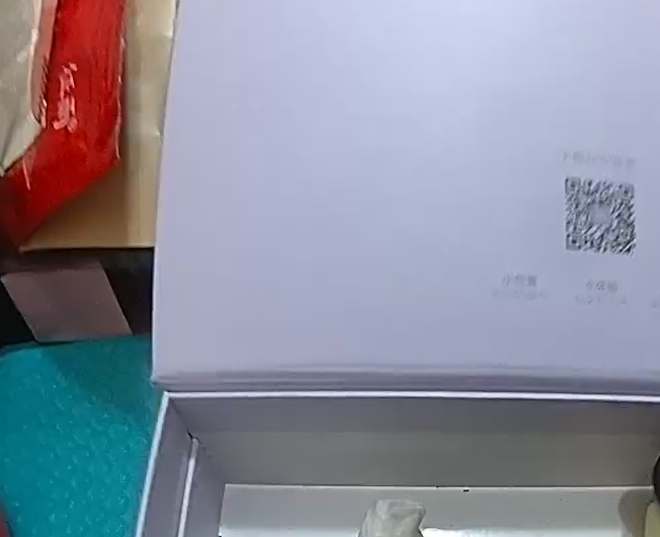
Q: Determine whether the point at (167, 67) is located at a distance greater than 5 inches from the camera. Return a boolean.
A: true
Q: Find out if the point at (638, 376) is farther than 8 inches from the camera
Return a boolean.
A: false
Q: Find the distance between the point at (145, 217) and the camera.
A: 7.2 inches
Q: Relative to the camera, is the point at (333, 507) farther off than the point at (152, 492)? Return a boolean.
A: true
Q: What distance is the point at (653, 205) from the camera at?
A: 5.8 inches
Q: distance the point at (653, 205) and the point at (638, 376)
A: 1.8 inches
